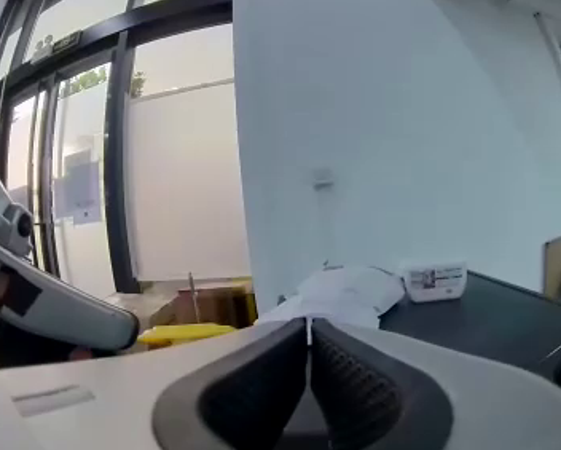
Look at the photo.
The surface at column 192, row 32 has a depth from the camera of 1.401m.
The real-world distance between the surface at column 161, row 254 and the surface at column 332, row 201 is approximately 1.127m.
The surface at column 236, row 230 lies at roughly 1.427m from the camera.
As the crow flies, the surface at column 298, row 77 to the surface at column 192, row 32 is 1.063m.
